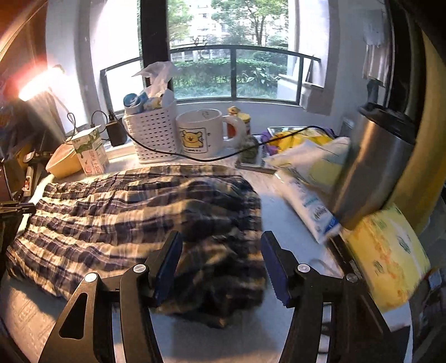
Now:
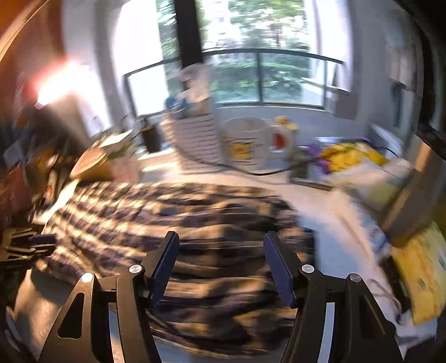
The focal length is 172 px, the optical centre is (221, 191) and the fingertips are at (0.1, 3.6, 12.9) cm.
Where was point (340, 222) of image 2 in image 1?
[284, 203]
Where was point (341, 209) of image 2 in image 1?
[284, 189]
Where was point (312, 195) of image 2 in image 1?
[256, 178]
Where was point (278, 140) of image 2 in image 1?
[229, 129]
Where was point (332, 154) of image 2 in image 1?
[278, 140]
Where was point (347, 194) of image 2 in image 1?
[290, 175]
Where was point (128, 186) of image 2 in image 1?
[96, 179]
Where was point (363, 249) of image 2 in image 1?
[308, 229]
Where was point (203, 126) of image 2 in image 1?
[158, 118]
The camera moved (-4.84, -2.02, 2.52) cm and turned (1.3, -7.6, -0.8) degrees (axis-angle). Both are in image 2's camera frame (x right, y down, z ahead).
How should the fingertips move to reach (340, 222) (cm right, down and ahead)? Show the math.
Match in image 1: (284, 203)
Lens distortion: too large to triangulate
Depth: about 20.1 cm
Right of the camera: about 17.0 cm
Down from the camera: about 4.6 cm
Offset = (right, down, depth) - fingertips = (17.0, 4.6, 20.1) - (0.1, 3.6, 12.9) = (16.9, 1.0, 7.2) cm
Between the fingers? no
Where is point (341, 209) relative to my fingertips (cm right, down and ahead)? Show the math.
Match in image 1: (284, 189)
Lens distortion: too large to triangulate
Depth: about 19.8 cm
Right of the camera: about 16.9 cm
Down from the camera: about 2.5 cm
Offset = (right, down, depth) - fingertips = (16.9, 2.5, 19.8) - (0.1, 3.6, 12.9) = (16.8, -1.1, 6.9) cm
Between the fingers? no
